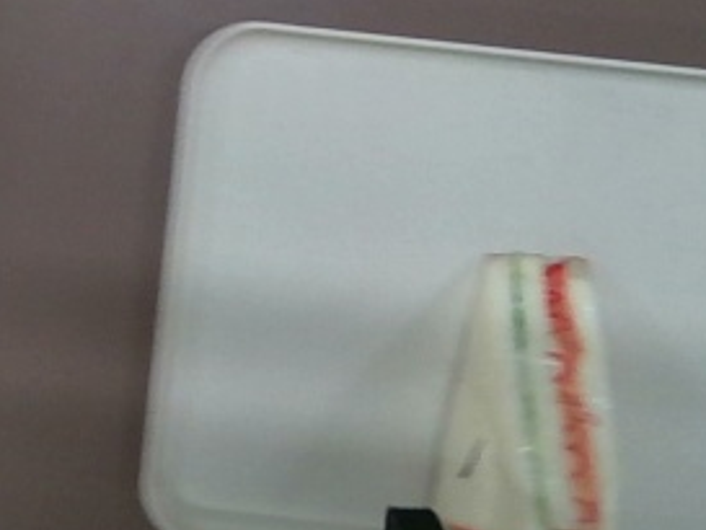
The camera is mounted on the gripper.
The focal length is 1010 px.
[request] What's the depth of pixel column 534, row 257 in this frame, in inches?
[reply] Depth: 20.1in.
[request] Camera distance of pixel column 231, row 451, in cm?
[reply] Somewhere near 51.6cm.
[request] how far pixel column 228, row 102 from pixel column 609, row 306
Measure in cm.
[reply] Estimated: 21.0cm.
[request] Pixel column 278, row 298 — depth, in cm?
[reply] About 50.2cm.
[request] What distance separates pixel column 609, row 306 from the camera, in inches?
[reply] It's 20.5in away.
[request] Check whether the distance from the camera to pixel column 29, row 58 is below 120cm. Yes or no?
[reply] Yes
